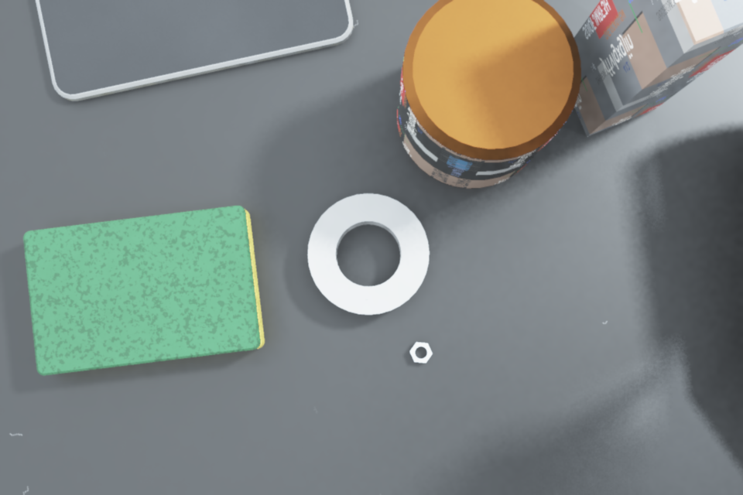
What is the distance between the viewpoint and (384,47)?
1.908 ft

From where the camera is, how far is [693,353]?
57.1cm

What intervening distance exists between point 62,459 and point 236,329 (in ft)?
0.37

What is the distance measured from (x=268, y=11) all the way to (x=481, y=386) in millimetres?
216

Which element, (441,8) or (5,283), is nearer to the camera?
(441,8)

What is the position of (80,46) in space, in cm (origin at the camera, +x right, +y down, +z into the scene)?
(-14.6, -10.1, 57.3)

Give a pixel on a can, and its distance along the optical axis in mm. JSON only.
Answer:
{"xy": [485, 88], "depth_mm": 469}

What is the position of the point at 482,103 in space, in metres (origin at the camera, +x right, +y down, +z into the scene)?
(0.045, -0.059, 0.468)

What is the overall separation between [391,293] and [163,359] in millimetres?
113

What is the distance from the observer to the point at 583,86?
54.5 centimetres

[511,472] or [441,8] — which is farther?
[511,472]

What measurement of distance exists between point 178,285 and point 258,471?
0.334ft

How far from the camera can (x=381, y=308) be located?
554 millimetres

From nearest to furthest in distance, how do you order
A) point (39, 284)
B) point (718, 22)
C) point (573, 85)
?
1. point (718, 22)
2. point (573, 85)
3. point (39, 284)

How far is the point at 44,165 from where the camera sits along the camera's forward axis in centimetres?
57.8

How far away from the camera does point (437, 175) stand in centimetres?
55.5

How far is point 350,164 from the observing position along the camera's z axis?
22.74 inches

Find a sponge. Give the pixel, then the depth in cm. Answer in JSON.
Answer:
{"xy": [143, 290], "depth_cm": 54.9}

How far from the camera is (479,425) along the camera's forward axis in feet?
1.87
